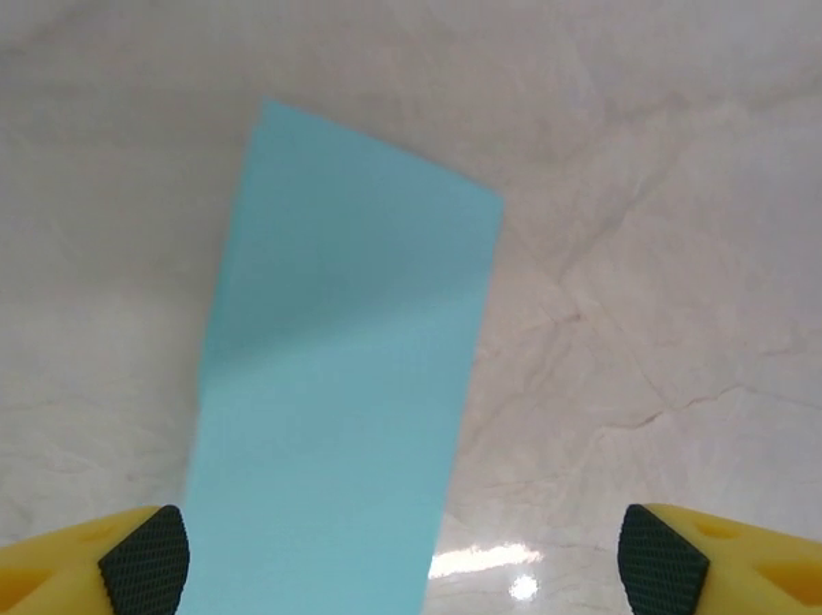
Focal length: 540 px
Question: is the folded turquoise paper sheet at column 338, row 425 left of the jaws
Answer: Yes

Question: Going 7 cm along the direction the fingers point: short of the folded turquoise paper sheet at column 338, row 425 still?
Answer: Yes

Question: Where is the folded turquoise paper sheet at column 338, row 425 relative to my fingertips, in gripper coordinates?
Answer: Left 2.2 cm / down 4.4 cm / forward 9.1 cm

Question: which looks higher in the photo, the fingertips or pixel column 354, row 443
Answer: Pixel column 354, row 443

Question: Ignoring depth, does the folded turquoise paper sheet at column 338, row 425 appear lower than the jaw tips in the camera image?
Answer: No

